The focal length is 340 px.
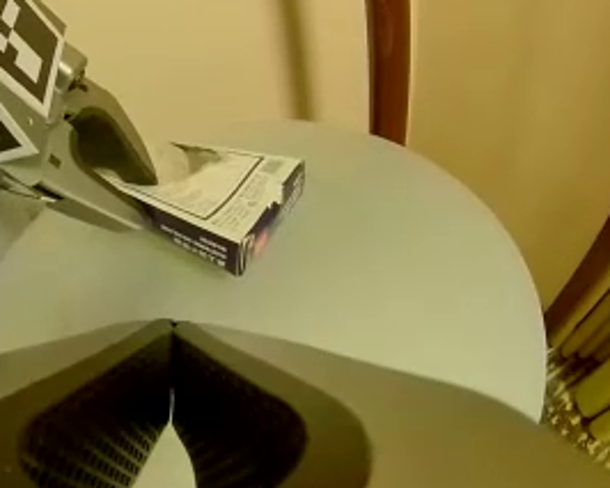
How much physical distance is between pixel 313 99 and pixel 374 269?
615mm

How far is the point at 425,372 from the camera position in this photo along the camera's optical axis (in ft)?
0.837

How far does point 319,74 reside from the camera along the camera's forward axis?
0.767 metres

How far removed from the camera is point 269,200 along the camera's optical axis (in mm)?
265

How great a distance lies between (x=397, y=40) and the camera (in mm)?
463

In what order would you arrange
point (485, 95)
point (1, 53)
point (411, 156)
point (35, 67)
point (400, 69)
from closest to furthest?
point (1, 53), point (35, 67), point (411, 156), point (400, 69), point (485, 95)

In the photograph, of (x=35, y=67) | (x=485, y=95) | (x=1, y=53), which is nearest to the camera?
(x=1, y=53)

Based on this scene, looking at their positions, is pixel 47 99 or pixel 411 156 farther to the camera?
pixel 411 156

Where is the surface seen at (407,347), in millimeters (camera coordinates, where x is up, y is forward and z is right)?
(-74, 267, 74)

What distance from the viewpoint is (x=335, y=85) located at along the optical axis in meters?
0.808

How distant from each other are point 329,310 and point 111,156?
212 millimetres

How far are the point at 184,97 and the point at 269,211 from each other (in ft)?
1.755

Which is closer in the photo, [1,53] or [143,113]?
[1,53]

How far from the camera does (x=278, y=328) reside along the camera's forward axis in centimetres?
27.2

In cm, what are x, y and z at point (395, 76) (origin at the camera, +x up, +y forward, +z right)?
(24.2, 50.8, 15.1)

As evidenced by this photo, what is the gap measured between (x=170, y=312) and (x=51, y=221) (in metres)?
0.208

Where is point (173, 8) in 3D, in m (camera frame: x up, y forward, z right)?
(0.442, 0.517, -0.223)

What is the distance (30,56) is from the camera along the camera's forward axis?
114 millimetres

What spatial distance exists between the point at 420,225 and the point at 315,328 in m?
0.139

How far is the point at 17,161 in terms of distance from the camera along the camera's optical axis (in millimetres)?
135

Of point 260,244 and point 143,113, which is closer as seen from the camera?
point 260,244

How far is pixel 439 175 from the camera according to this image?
382 mm

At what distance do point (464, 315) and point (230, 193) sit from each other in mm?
202
